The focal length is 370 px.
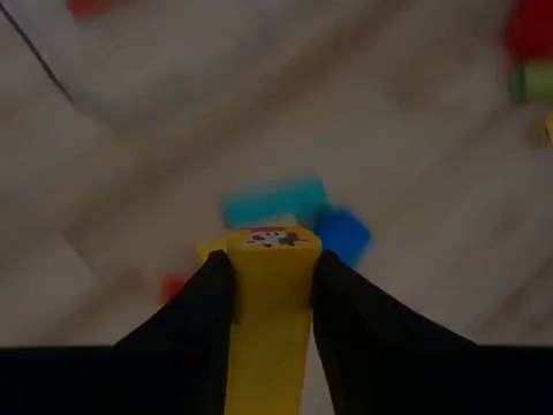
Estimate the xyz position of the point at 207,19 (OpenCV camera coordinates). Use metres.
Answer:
(-0.052, -0.143, 0.280)

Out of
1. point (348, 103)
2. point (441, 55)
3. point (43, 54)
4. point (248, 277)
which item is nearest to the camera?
point (248, 277)

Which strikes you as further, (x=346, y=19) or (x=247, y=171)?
(x=346, y=19)

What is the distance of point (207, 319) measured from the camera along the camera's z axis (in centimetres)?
6.7

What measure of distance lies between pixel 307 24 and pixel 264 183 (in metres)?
0.133

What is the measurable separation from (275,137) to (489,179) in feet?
0.645

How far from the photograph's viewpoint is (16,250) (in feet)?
0.777

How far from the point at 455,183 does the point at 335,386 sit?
292 millimetres

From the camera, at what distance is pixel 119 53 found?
0.261 m

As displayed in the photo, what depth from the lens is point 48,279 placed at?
242mm

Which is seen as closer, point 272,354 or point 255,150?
point 272,354

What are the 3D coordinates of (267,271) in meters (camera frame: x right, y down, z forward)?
(-0.002, 0.017, 0.098)

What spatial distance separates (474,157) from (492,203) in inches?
1.74

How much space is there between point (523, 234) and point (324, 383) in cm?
22.3

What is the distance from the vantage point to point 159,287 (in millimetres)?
263

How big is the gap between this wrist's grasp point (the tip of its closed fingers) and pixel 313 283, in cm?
1.4

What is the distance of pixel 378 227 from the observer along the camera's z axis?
313 millimetres

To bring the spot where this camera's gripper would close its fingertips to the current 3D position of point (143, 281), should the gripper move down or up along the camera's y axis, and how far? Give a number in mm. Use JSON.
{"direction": "down", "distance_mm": 33}

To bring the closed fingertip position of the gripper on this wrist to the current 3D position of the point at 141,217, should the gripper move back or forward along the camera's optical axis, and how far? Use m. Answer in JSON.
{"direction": "forward", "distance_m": 0.151}

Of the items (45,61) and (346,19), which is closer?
(45,61)

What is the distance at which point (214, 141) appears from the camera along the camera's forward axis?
0.278 metres

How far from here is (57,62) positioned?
0.248 meters

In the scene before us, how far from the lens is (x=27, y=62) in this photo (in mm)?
243

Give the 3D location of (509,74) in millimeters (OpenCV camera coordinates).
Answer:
(209, -120, 355)

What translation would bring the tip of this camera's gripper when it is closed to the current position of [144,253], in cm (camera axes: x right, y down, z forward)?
(-9.5, 1.3, 15.1)

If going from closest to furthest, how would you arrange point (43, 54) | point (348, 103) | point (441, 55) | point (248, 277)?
point (248, 277) → point (43, 54) → point (348, 103) → point (441, 55)

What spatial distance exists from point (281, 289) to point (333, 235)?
0.564 feet
